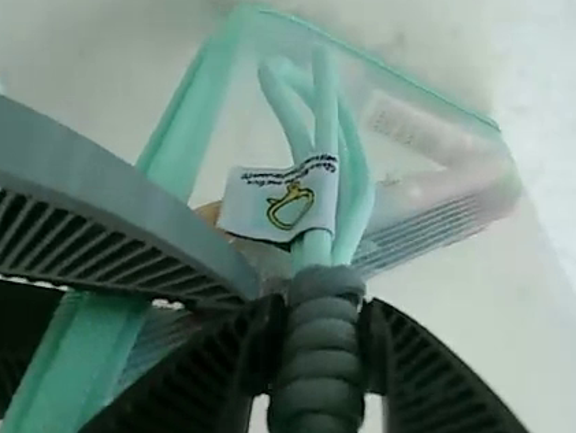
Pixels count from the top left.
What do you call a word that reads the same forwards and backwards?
It is called a palindrome.

Which one is deeper in the image, the white tag at pixel [277, 198] or the spot at [513, 107]?
spot at [513, 107]

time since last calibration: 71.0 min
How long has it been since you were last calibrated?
71.0 minutes

Depth-wise, which is further back, the spot at [303, 404] or the spot at [316, 8]?
spot at [316, 8]

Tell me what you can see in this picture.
Ribbed grey and black gripper fingers are in front of a see-through pouch with mint green edging, with mint cords and a white tag bearing a yellow design, on a pale surface.

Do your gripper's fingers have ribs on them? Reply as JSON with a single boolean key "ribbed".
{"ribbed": true}

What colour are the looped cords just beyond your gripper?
mint green

